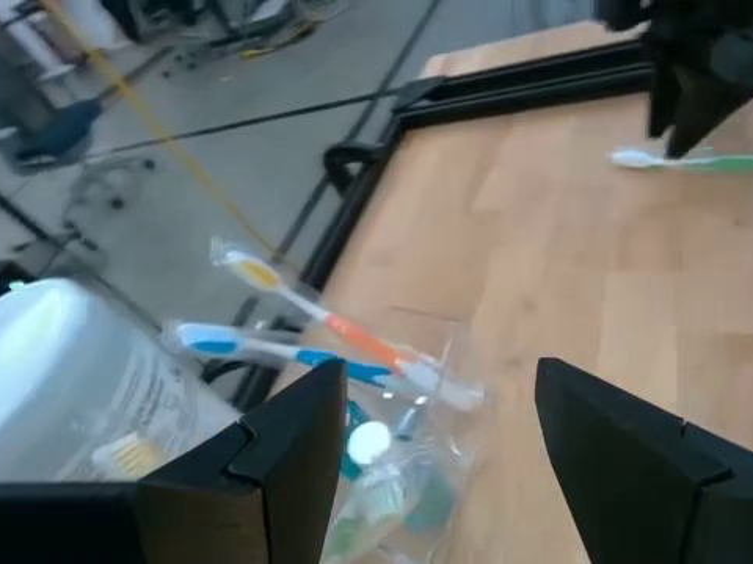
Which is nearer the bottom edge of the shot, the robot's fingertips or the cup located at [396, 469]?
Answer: The cup located at [396, 469].
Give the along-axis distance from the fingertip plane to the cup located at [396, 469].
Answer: 3.8 cm.
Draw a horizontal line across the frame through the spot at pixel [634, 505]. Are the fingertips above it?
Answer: Yes.
